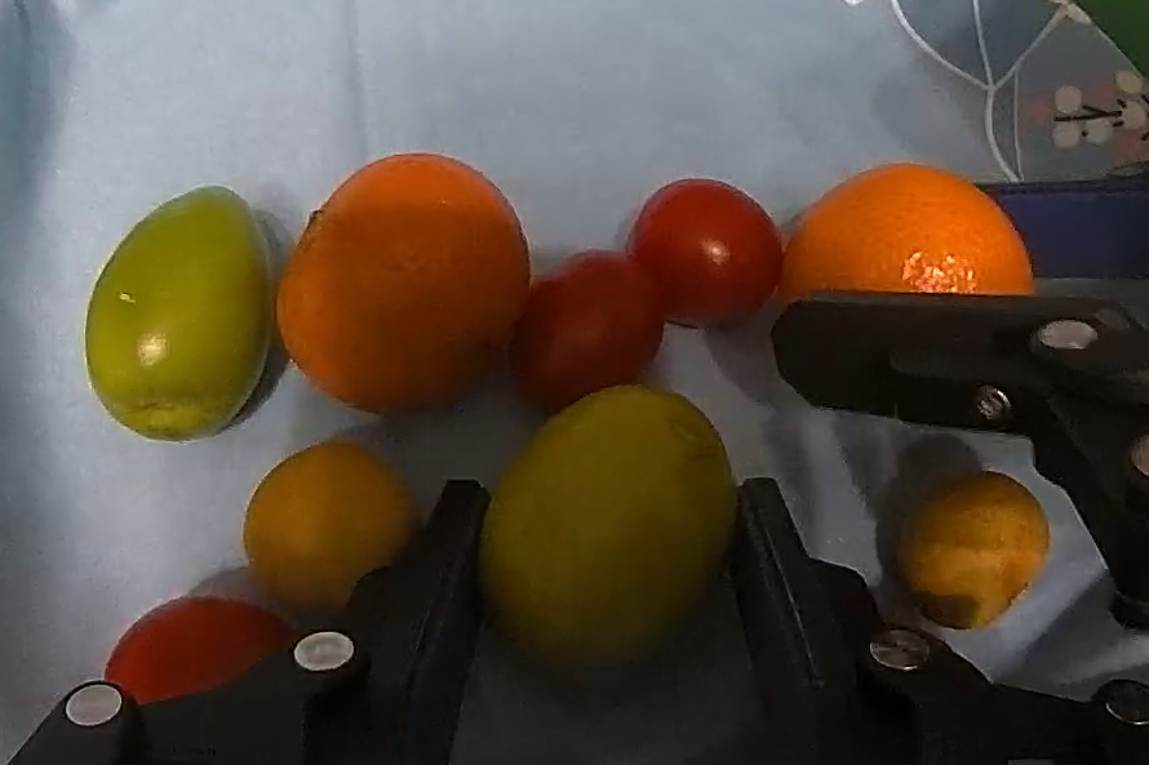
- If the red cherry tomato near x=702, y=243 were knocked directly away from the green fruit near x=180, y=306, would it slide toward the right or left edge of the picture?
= right
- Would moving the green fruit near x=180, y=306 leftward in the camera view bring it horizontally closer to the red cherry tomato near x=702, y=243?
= no
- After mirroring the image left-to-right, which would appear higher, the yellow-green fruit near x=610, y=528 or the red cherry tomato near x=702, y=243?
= the red cherry tomato
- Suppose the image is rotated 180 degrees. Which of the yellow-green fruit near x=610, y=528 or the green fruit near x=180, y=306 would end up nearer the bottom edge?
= the green fruit
